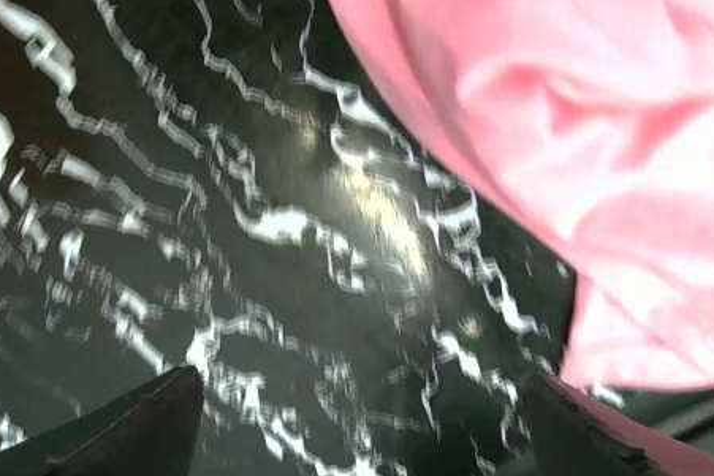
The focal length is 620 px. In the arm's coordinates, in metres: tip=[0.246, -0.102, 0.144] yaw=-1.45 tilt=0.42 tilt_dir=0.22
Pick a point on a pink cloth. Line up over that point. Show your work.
Pink cloth: at (651, 90)
Spot straight below the gripper: (380, 215)
Gap right in the picture ≈ 0.092 m
Gap up in the picture ≈ 0.060 m
Picture right, in the arm's axes = (cos(yaw), sin(yaw)) = (cos(-1.45), sin(-1.45)) = (0.121, -0.993)
Picture up, in the arm's axes = (-sin(yaw), cos(yaw)) = (0.993, 0.121)
Move = gap right × picture right + gap up × picture up = 0.092 × (0.121, -0.993) + 0.060 × (0.993, 0.121) = (0.071, -0.084) m
Target = tip + move = (0.246, -0.102) + (0.071, -0.084) = (0.317, -0.186) m
Length of the move = √(0.071² + (-0.084)²) = 0.110 m
Lined up to begin with (within 0.02 m)? 0.110 ≥ 0.02, so no
